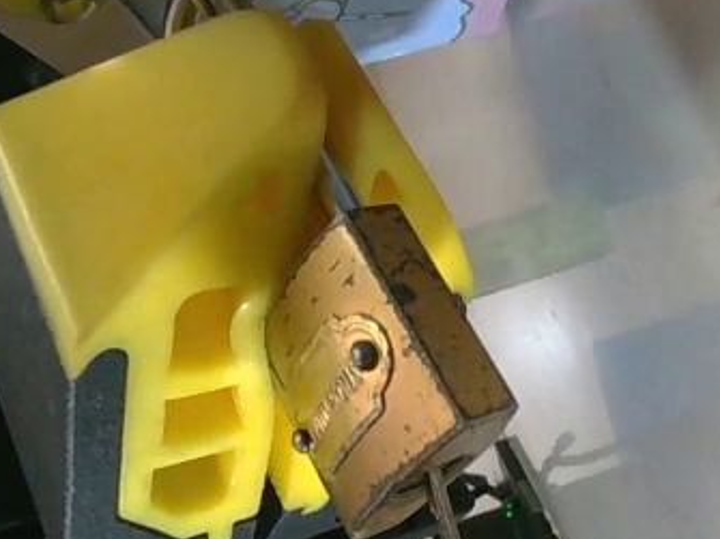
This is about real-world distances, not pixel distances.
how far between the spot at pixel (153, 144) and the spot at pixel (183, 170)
4 mm.
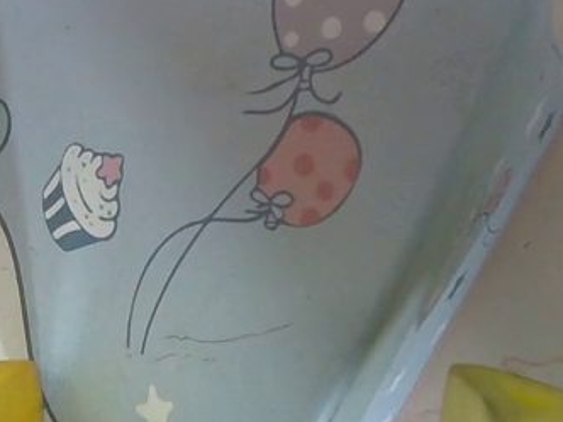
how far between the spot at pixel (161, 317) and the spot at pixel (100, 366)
12 mm.
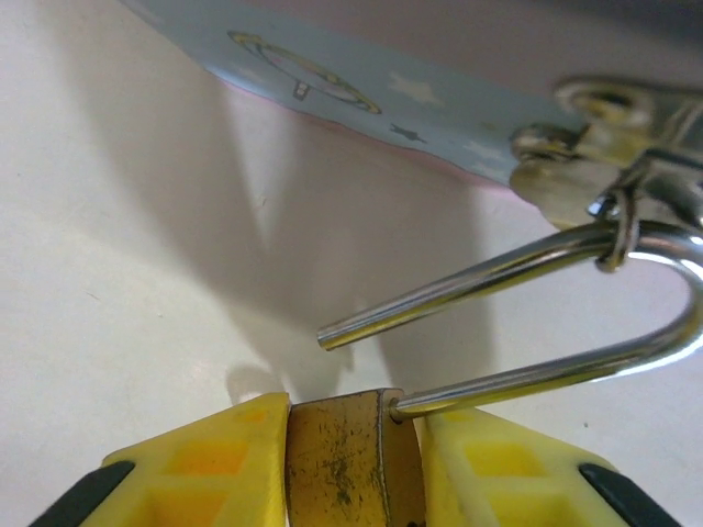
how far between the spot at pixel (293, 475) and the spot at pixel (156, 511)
25 mm.
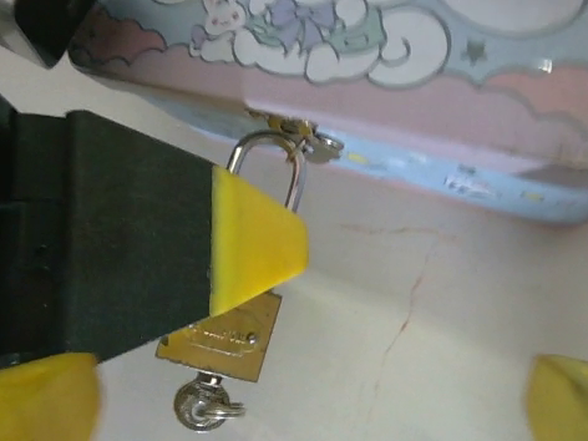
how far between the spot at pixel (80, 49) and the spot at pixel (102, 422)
161 mm.
